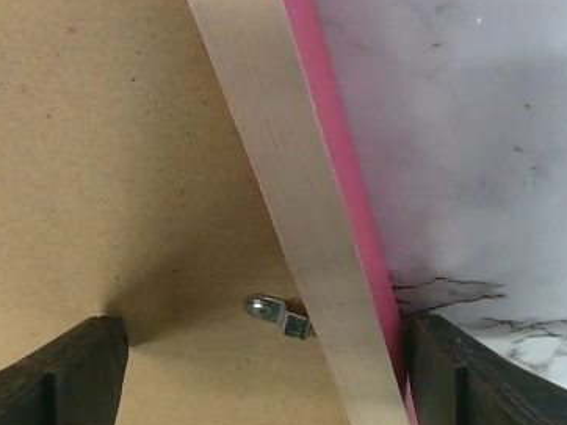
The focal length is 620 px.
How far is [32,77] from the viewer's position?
0.407ft

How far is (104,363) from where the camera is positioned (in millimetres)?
132

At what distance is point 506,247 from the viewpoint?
0.430 feet

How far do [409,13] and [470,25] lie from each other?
0.01 metres

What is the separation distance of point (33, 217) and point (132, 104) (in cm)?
4.1

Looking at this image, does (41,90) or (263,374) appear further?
(263,374)

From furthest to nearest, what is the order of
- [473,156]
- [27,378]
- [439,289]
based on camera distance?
[439,289] > [473,156] > [27,378]

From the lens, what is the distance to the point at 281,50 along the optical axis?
10.2 centimetres

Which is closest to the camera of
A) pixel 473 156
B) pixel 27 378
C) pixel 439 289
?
pixel 27 378

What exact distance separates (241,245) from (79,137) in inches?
1.62

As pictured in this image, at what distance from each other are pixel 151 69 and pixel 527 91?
0.07m

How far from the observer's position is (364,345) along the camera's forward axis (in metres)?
0.13

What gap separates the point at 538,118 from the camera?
0.11 m

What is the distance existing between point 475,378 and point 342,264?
35 mm

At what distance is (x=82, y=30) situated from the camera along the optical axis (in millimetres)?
117

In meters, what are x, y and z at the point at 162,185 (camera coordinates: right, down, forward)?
(-0.026, -0.006, 0.132)

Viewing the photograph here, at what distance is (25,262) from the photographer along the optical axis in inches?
5.97

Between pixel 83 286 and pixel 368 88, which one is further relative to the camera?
pixel 83 286

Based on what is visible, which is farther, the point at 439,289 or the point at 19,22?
the point at 439,289

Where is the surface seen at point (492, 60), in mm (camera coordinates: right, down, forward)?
(37, -27, 109)

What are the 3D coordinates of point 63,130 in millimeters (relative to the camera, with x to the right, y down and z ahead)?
(-46, -17, 129)

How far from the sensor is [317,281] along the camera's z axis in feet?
0.41

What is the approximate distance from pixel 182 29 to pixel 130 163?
0.106 ft
